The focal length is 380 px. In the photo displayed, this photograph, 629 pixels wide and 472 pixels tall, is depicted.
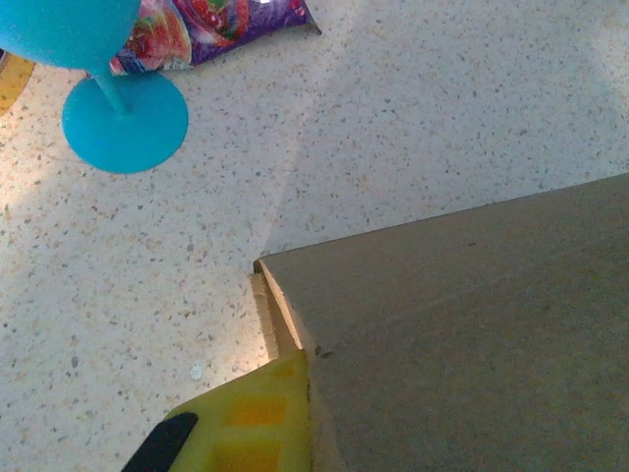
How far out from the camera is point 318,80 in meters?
0.271

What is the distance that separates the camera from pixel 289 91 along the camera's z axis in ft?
0.869

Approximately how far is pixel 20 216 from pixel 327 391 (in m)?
0.229

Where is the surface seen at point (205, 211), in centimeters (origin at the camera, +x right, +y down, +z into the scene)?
(-6.7, -1.4, 23.5)

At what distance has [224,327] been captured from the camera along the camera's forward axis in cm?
22.1

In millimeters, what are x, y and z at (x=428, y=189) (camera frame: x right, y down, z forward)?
(79, -32, 265)

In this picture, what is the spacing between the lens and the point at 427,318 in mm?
92

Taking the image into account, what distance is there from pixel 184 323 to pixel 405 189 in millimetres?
165

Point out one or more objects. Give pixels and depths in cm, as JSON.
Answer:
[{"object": "box", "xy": [472, 334], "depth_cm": 8.4}]

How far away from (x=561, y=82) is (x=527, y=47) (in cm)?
4.0

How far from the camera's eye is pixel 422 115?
0.278 metres

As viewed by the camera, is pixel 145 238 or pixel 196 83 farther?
pixel 196 83

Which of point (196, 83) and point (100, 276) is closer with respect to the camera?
point (100, 276)

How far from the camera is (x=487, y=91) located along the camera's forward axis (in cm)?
29.4

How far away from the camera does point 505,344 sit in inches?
3.11

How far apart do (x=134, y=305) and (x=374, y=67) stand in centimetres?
23.0

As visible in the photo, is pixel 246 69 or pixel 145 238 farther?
pixel 246 69

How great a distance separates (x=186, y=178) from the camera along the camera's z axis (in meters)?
0.238
